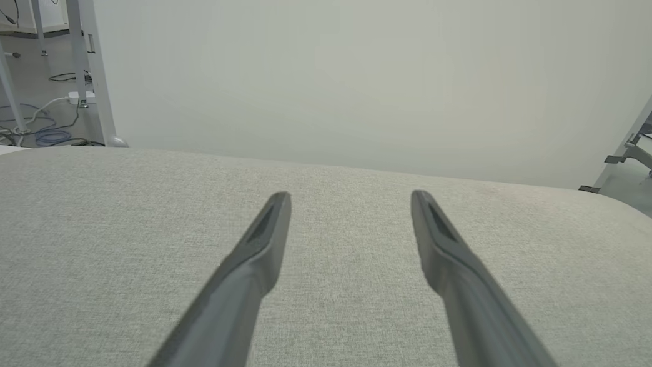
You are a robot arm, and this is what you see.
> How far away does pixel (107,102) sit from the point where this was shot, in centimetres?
I'd say 65.7 cm.
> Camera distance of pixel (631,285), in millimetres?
Estimated at 320 mm.
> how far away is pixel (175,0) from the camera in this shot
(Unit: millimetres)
It's roughly 551 mm from the lens.
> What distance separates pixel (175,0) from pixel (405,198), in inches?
My estimate is 21.2 in.
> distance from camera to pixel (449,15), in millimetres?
Roughly 553 mm.
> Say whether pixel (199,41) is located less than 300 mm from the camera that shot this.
no
